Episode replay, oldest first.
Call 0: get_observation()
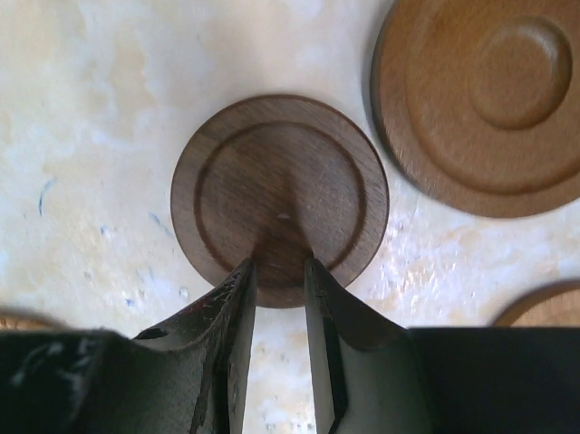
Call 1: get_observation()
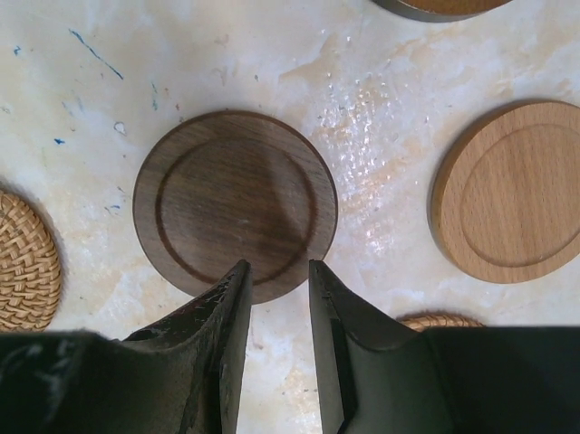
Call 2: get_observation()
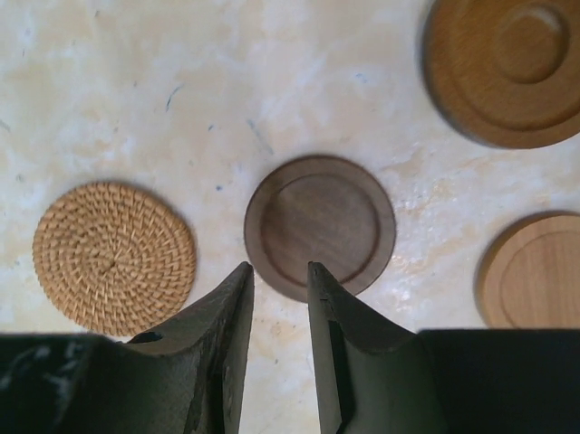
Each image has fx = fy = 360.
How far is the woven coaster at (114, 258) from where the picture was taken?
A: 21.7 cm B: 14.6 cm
A
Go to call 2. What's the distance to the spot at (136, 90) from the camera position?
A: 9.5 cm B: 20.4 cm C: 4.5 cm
B
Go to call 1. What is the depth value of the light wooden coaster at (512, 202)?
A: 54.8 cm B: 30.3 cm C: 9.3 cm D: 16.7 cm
D
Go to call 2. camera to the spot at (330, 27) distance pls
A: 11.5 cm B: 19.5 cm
B
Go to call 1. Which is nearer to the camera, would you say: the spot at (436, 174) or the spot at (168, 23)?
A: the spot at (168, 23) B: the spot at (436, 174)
A
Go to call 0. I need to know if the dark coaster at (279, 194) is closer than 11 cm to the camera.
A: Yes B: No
B
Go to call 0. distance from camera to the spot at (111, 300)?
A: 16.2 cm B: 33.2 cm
A
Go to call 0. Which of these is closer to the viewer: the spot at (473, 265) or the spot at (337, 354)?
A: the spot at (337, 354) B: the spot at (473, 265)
A
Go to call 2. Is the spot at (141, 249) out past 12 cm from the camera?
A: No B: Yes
B
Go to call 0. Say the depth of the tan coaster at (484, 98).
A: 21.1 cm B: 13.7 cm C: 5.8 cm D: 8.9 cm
B
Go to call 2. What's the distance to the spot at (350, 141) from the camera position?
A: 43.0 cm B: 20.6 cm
B
